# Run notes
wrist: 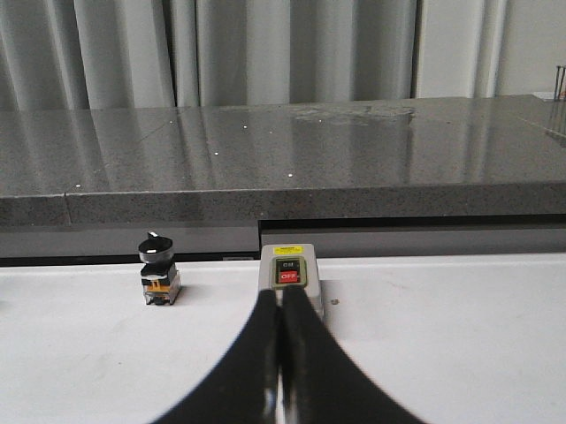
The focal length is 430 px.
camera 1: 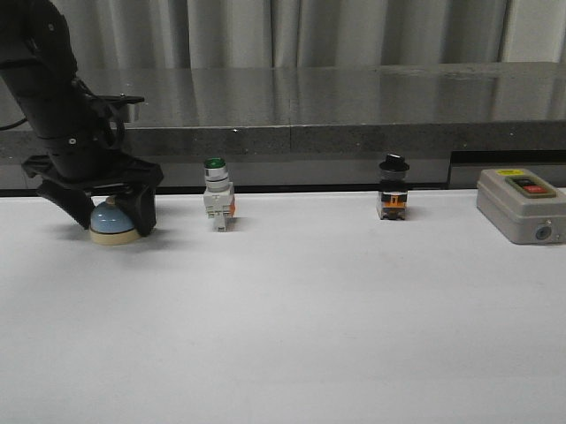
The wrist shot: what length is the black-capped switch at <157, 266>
7.5 cm.
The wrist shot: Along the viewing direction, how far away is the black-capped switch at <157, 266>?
44.5 cm.
